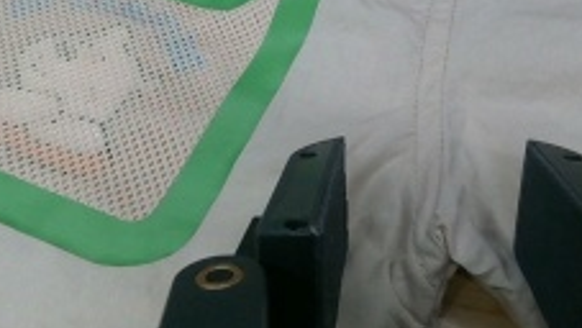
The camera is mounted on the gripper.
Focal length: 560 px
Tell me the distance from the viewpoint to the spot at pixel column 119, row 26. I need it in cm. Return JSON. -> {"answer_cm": 14.0}
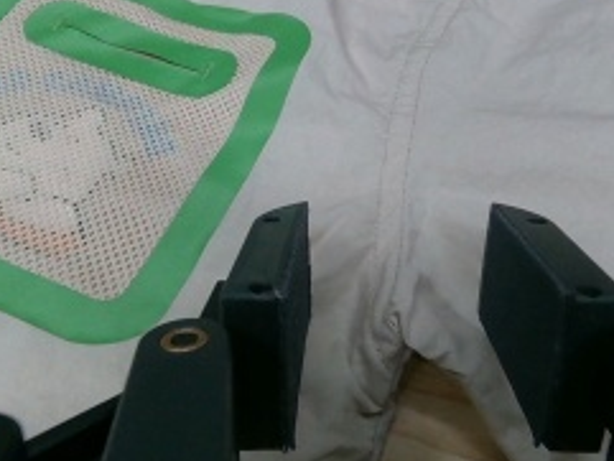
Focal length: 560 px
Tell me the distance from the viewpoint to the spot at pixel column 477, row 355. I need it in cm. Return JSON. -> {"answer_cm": 9.8}
